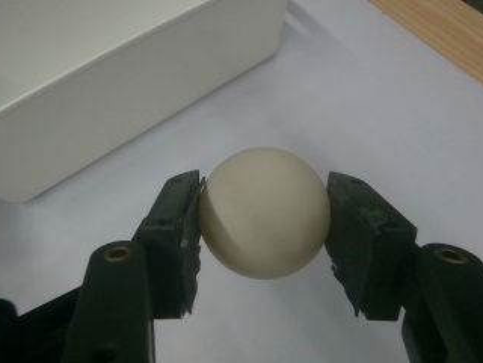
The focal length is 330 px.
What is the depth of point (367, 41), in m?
0.307
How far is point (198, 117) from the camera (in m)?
0.282
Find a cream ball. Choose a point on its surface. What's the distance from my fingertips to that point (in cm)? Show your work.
Where the fingertips would meet: pixel (256, 200), depth ~ 11.2 cm
Cream ball: pixel (266, 198), depth ~ 9.0 cm
Forward = object depth - fingertip depth = 9.0 - 11.2 = -2.2 cm
Right of the fingertips ~ 0.1 cm
Down from the fingertips ~ -0.2 cm
Straight-line distance = sqrt(forward**2 + right**2 + down**2) = sqrt((-2.2)**2 + 0.1**2 + (-0.2)**2) = 2.2 cm
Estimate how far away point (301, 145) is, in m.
0.266
